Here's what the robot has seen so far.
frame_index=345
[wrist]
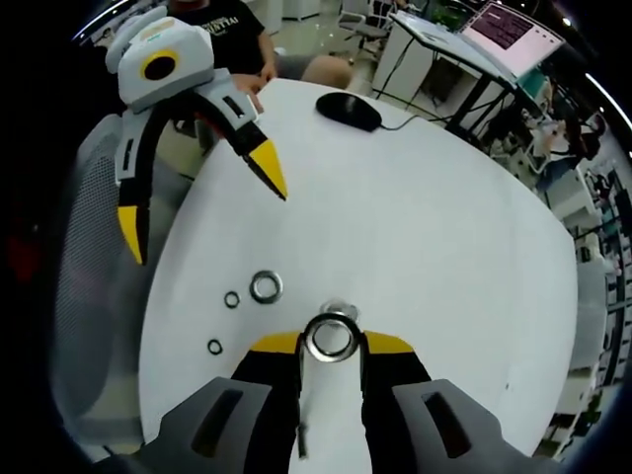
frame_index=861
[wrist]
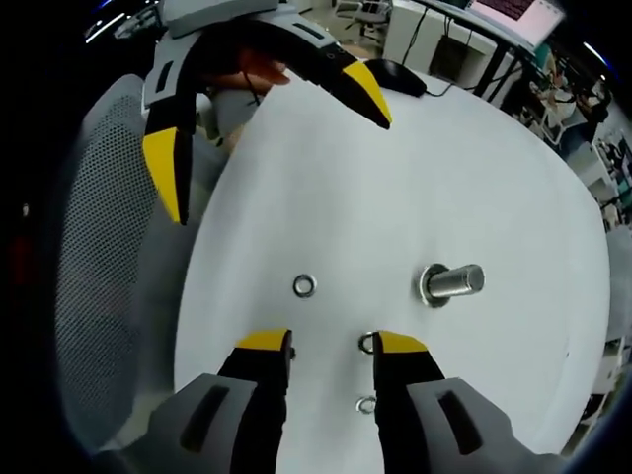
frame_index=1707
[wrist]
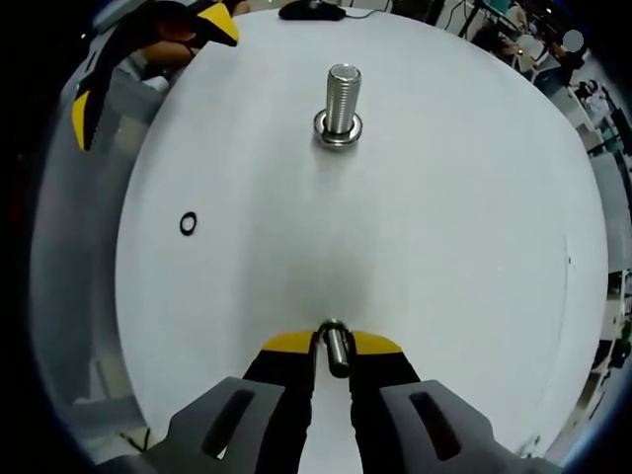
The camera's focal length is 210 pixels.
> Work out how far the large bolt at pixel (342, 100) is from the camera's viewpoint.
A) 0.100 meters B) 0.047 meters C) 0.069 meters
A
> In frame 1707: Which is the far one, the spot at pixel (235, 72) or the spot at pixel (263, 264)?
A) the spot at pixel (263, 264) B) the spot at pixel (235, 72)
B
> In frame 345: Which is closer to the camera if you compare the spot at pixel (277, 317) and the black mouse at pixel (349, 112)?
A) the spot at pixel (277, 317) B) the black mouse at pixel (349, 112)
A
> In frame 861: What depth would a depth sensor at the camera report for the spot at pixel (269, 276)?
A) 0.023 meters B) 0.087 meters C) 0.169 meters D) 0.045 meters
C
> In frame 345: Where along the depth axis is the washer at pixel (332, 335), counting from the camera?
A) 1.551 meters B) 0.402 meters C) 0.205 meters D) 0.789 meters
C
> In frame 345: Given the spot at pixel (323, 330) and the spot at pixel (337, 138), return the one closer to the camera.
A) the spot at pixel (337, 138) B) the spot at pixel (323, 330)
B
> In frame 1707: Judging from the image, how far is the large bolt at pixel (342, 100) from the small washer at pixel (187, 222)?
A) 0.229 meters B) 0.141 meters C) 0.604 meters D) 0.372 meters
B
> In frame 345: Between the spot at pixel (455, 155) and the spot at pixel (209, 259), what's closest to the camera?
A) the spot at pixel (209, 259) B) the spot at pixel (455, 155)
A
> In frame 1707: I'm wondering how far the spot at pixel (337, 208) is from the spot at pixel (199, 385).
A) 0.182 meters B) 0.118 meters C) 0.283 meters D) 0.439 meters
A
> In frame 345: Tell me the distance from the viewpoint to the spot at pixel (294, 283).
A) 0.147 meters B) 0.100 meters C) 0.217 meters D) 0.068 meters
C
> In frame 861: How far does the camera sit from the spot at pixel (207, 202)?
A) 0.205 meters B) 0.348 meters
A
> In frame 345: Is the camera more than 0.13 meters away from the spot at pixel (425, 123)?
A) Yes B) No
A
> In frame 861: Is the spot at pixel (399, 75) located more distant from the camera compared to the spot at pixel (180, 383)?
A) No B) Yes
B
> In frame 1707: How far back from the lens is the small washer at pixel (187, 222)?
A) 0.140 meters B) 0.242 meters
A
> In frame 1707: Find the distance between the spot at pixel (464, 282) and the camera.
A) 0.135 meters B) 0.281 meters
A
